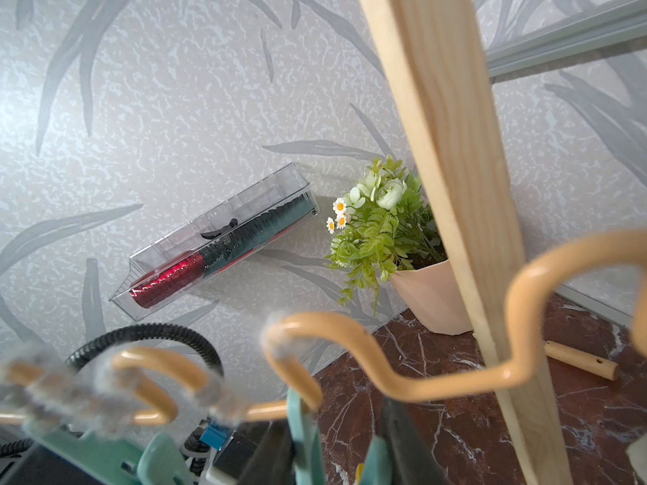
Prompt: What is the depth value of the teal clip near (309,465), in mm? Number only.
Response: 76

